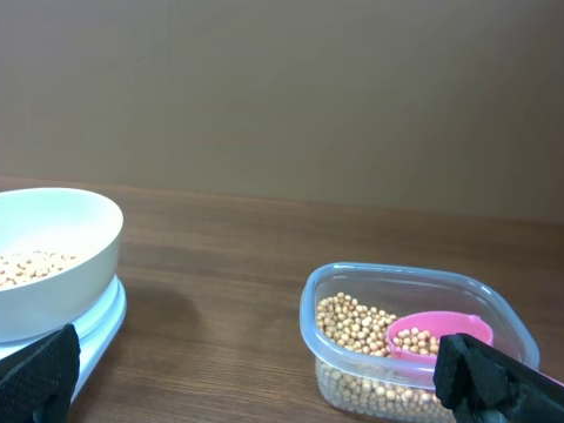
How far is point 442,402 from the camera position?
0.320 feet

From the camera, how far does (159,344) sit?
0.334 meters

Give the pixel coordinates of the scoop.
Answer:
[438,334]

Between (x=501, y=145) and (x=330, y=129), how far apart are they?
0.254m

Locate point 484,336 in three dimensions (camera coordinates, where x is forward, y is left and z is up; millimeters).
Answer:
(295, -154, -95)

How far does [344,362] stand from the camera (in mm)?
244

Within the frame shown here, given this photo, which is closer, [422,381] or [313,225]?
[422,381]

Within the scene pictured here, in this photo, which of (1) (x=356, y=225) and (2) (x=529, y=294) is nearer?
(2) (x=529, y=294)

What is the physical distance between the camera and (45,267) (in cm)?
33.1

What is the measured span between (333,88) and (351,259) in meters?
0.250

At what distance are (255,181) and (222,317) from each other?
299 mm

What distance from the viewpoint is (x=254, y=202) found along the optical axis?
615 millimetres

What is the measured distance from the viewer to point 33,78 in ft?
1.885

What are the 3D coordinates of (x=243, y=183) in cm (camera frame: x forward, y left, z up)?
(63.2, 6.4, 4.6)

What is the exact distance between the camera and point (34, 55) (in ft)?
1.837

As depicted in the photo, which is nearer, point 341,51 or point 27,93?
point 341,51

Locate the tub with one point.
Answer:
(356, 326)

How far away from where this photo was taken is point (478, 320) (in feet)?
1.013

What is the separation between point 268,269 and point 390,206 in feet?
0.908
